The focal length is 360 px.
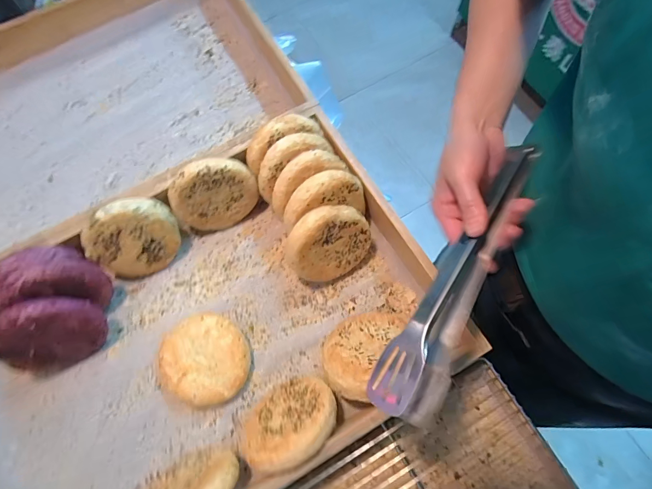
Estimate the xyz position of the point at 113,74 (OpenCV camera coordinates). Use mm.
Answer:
(-397, -317, 675)

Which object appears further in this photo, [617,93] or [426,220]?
[426,220]

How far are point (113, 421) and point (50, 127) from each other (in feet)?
1.72

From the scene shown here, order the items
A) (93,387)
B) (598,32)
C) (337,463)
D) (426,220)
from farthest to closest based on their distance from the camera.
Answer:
(426,220) → (93,387) → (337,463) → (598,32)

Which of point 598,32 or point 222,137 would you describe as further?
point 222,137

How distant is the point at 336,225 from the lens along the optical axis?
0.45 m

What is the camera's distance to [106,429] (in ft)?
1.55

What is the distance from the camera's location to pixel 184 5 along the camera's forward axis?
2.329 ft

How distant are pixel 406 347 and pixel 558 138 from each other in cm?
23.0

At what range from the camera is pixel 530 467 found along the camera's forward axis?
45.0cm

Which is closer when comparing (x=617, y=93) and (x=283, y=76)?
(x=617, y=93)

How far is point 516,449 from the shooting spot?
460 mm

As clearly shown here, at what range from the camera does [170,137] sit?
61.7cm

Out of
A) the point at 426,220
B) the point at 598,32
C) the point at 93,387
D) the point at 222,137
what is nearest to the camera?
the point at 598,32

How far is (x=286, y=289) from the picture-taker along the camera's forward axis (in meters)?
0.53

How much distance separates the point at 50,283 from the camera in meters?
0.43

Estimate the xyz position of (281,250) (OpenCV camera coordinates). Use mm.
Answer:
(-67, 9, 546)

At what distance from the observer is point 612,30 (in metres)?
0.18

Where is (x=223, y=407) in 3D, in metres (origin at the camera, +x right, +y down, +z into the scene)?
(-0.136, 0.216, 0.478)

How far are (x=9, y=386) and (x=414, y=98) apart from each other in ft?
5.54

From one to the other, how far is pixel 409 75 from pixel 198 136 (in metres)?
1.38

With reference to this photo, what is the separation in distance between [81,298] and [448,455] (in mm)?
507

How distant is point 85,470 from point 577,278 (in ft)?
1.94
